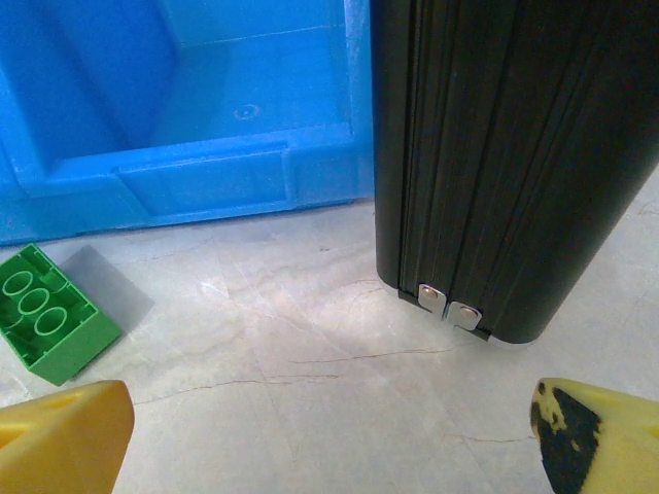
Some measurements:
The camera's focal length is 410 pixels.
Question: Is it false that the green brick at pixel (46,313) sits right of the photo's centre?
1: yes 2: no
Answer: 1

Question: Which direction, left or right, would the green brick at pixel (46,313) travel in this view if relocated to the gripper's other side?
1: right 2: left
Answer: 1

Question: For the green brick at pixel (46,313) and the tall black post at pixel (515,154) to be equally far from the camera by moving only the green brick at pixel (46,313), should the green brick at pixel (46,313) go toward the camera or away from the camera?
1: away from the camera 2: toward the camera
Answer: 2

